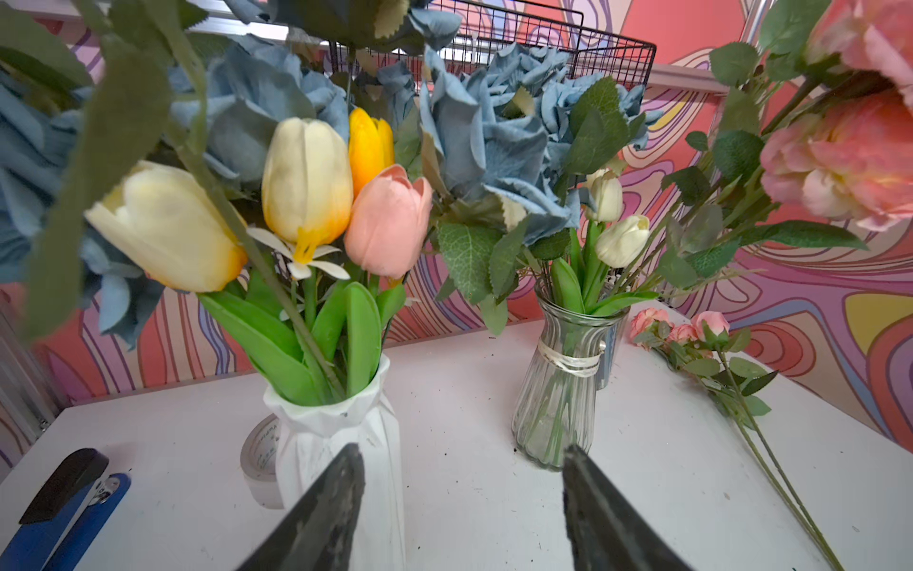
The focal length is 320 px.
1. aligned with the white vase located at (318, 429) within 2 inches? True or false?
False.
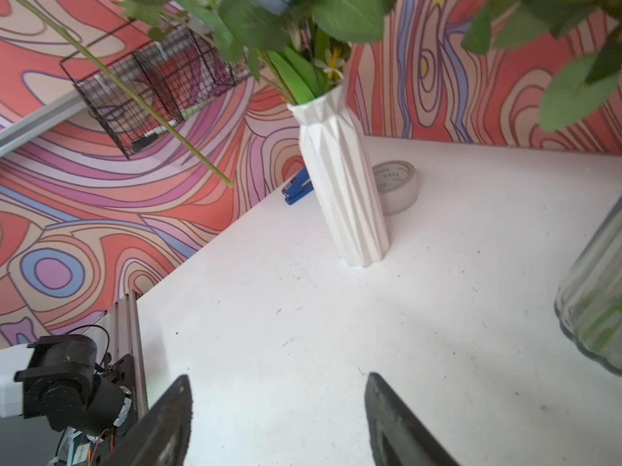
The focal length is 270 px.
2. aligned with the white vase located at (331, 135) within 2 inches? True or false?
False.
